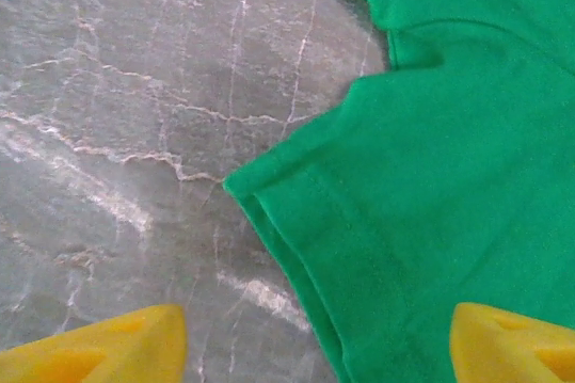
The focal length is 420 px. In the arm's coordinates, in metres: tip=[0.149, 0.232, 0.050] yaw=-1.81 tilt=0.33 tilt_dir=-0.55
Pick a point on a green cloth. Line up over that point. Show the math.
Green cloth: at (481, 172)
Where the gripper would land: (305, 262)
Error right in the image ≈ 0.056 m
Error up in the image ≈ 0.027 m
Image right, in the arm's axes = (cos(yaw), sin(yaw)) = (cos(-1.81), sin(-1.81)) = (-0.237, -0.972)
Image up, in the arm's axes = (-sin(yaw), cos(yaw)) = (0.972, -0.237)
Move = error right · image right + error up · image up = 0.056 · (-0.237, -0.972) + 0.027 · (0.972, -0.237) = (0.013, -0.061) m
New position = tip + move = (0.149, 0.232) + (0.013, -0.061) = (0.162, 0.171) m
Distance to move = √(0.013² + (-0.061)²) = 0.062 m
Lined up already (within 0.02 m)? 0.062 ≥ 0.02, so no
